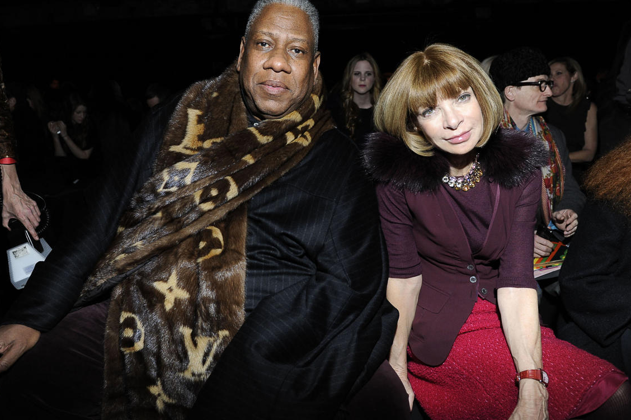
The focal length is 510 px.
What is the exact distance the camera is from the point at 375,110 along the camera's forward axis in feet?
6.65

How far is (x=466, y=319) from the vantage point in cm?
194

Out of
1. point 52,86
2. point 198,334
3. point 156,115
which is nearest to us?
point 198,334

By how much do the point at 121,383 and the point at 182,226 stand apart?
0.56m

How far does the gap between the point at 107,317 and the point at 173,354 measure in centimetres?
30

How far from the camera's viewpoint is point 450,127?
1.83 meters

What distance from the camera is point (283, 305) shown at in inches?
67.2

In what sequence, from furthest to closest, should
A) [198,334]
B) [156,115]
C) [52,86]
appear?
[52,86] → [156,115] → [198,334]

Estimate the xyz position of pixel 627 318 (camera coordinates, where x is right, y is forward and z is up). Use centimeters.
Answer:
(112, 185, -39)

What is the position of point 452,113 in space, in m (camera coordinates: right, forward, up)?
(0.49, 1.82, 0.34)

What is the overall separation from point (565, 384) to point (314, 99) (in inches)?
52.6

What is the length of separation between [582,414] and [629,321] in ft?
1.41

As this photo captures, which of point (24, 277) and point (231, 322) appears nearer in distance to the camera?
point (231, 322)

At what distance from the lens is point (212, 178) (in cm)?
181

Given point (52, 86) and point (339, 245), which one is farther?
point (52, 86)

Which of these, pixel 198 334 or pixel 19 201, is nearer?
pixel 198 334

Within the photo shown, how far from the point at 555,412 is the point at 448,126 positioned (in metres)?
1.01

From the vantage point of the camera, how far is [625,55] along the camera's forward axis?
11.3 feet

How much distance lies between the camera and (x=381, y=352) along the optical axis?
175 centimetres

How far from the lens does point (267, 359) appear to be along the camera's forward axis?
1.59m

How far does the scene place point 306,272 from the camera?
5.99 ft

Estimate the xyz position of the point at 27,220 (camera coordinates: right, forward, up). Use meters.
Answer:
(-1.26, 2.20, -0.04)

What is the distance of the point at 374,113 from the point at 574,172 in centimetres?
367
